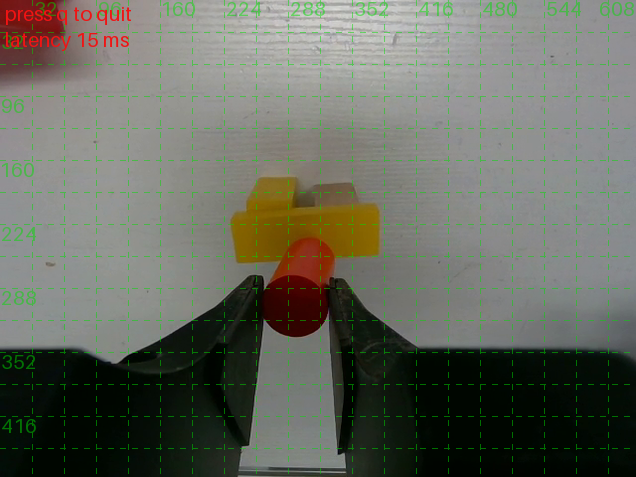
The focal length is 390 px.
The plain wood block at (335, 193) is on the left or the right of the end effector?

right

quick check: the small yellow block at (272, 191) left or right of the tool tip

left

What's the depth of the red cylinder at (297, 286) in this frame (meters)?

around 0.133 metres

